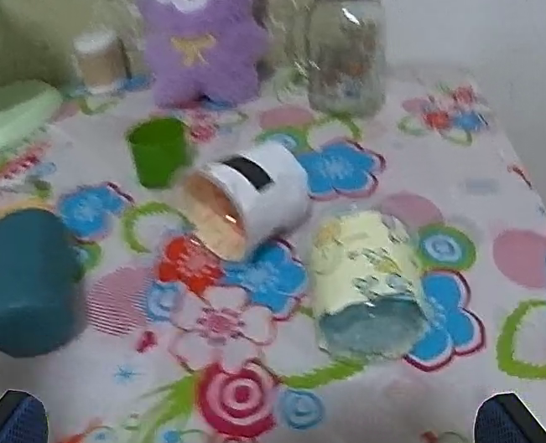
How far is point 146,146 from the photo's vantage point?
0.418m

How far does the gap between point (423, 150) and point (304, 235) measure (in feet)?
0.532

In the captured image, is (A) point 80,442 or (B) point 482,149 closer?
(A) point 80,442

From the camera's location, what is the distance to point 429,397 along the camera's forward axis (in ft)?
0.885

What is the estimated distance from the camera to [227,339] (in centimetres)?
31.2

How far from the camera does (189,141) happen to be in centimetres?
50.3

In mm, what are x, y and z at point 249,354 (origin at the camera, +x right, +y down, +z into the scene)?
(-14, 80, 302)

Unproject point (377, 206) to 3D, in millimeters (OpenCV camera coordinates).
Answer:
(82, -12, 405)

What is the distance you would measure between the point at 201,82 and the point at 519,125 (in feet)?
1.446

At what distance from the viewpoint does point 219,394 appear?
0.282 m

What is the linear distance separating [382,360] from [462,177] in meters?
0.209

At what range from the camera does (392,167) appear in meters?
0.447

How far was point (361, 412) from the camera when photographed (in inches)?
10.49

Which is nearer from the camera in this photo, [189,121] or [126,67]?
[189,121]

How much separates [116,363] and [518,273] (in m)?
0.280

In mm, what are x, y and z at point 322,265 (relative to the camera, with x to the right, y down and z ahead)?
(27, 24, 282)

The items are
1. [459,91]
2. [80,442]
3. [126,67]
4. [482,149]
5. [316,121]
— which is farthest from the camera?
[126,67]

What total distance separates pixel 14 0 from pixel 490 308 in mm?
656

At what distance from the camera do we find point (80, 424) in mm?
268

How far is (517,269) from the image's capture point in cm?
34.1

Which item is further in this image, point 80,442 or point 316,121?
point 316,121

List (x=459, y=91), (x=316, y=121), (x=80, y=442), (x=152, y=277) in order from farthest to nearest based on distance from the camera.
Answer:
(x=459, y=91), (x=316, y=121), (x=152, y=277), (x=80, y=442)

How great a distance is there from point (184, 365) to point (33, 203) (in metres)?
0.247
